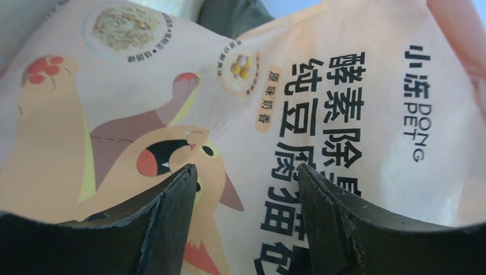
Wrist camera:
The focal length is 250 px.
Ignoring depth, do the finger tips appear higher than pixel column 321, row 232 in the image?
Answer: Yes.
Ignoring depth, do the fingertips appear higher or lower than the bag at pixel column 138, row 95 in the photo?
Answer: In the photo, the fingertips appear lower than the bag at pixel column 138, row 95.
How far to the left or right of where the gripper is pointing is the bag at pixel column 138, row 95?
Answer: 6.9 centimeters to the left, approximately.
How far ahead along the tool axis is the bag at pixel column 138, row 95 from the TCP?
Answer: Roughly 4.1 centimeters.
